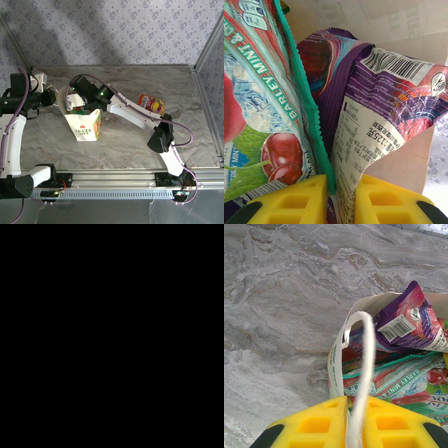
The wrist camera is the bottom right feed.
Is the point at <283, 314> nearer the camera than the point at <404, 384> is?
no
So how far away from us is the point at <300, 285> in this picture?
About 41.9 cm from the camera.
Say the depth of the point at <369, 240>.
It's about 50.0 cm away.
So how far is the point at <422, 262> from the point at <252, 335>?
approx 50.1 cm
Work out how far the point at <252, 335> is from the camera's viewpoint.
36.8 cm, roughly.
what depth is the point at <422, 262> at
Estimated at 52.8 cm.
Please tell me the depth of the point at <233, 382> as seen from the camera.
Somewhere near 34.0 cm.
